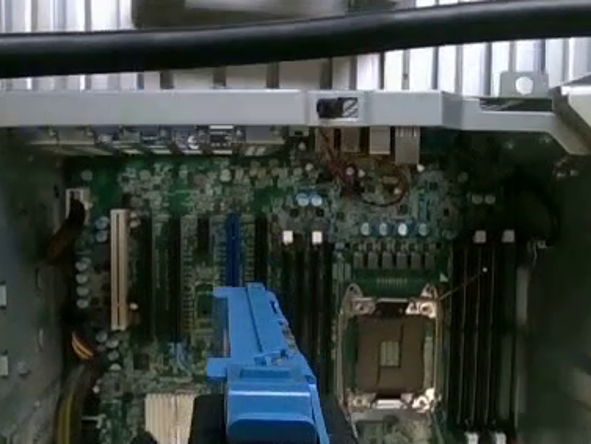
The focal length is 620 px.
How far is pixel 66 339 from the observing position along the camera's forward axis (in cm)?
42.9

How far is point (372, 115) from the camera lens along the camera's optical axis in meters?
0.30

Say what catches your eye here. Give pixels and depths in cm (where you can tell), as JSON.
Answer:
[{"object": "motherboard", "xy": [408, 253], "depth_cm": 46.4}, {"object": "black cable", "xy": [220, 40]}]

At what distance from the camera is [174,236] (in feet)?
1.45

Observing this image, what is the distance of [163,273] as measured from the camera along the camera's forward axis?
44.2 centimetres

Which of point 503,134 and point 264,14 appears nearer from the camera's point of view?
point 503,134

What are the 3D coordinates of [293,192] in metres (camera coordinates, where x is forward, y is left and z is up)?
(0.455, 0.002, 0.021)

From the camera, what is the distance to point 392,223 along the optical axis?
463 mm

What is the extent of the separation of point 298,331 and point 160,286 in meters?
0.11

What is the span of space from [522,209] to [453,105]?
0.568 ft

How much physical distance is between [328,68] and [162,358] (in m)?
0.25

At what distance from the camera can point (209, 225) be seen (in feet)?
1.45

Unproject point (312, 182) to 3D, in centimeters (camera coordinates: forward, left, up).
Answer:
(45.6, -1.2, 2.8)

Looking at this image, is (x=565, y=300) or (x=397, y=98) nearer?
(x=397, y=98)

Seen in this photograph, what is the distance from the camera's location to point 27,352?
0.35 meters

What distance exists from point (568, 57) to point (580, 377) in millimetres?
243

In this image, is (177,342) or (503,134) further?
(177,342)

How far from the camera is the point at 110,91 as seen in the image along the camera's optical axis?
0.29 metres
